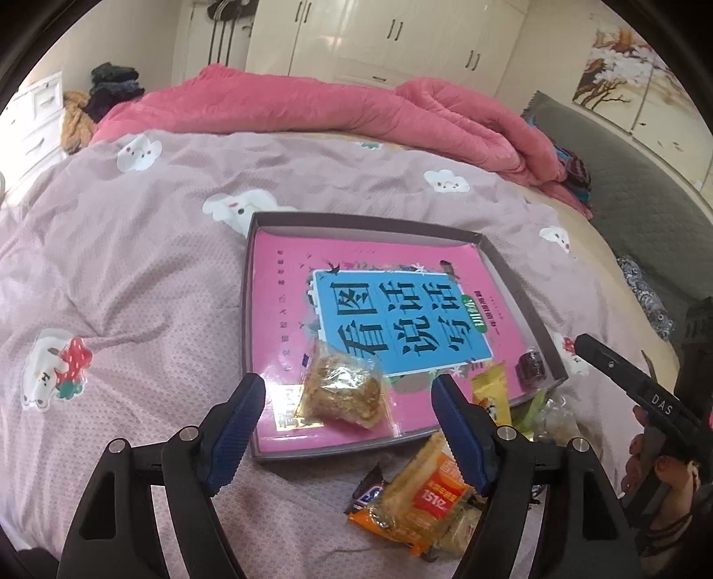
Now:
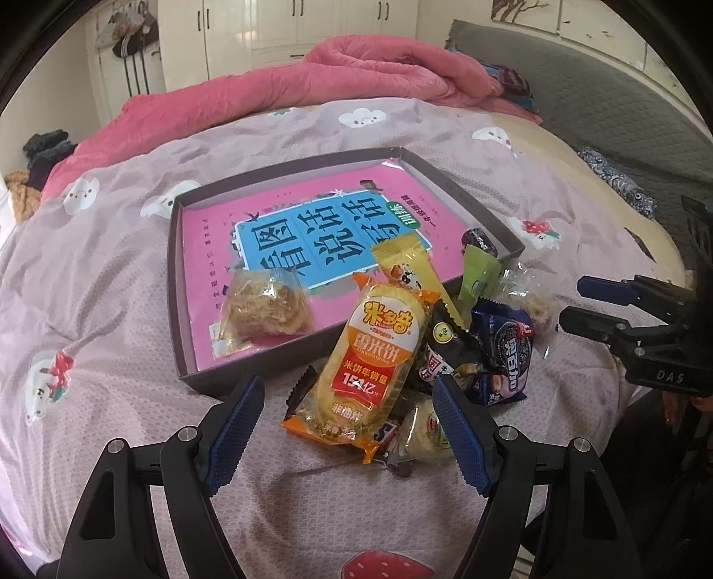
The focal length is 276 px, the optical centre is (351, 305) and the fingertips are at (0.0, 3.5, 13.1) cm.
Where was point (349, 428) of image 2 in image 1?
[416, 533]
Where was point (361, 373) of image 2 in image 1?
[438, 491]
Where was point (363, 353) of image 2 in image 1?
[445, 476]
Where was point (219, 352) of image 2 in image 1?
[284, 424]
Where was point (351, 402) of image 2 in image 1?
[424, 513]
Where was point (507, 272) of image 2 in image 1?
[549, 402]
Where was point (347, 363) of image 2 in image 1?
[430, 482]
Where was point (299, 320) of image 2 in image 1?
[378, 416]
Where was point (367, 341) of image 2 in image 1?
[450, 466]
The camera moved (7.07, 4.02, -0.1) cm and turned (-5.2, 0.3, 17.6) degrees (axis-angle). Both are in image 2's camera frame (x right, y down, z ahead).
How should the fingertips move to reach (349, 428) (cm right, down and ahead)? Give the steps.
Same point in image 1: (416, 533)
Lens distortion: too large to triangulate
Estimated depth ~ 12.2 cm
Right of the camera ~ -0.1 cm
Down from the camera ~ 5.8 cm
From the fingertips = (right, down, depth) - fingertips = (-0.1, 5.8, 12.2) - (0.0, 3.5, 13.1) = (-0.1, 2.3, -0.9) cm
If I closed now, would that point be between the fingertips? no
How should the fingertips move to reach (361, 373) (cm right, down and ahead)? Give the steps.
Same point in image 1: (438, 491)
Lens distortion: too large to triangulate
Estimated depth ~ 13.3 cm
Right of the camera = (x - centre x) * depth / focal length = (361 - 351) * 13.3 / 276 = 0.5 cm
Down from the camera = (y - centre y) * depth / focal length = (373 - 305) * 13.3 / 276 = 3.3 cm
From the fingertips = (right, down, depth) - fingertips = (0.5, 3.3, 13.3) - (0.0, 3.5, 13.1) = (0.5, -0.2, 0.2) cm
If I closed now, would that point be between the fingertips? yes
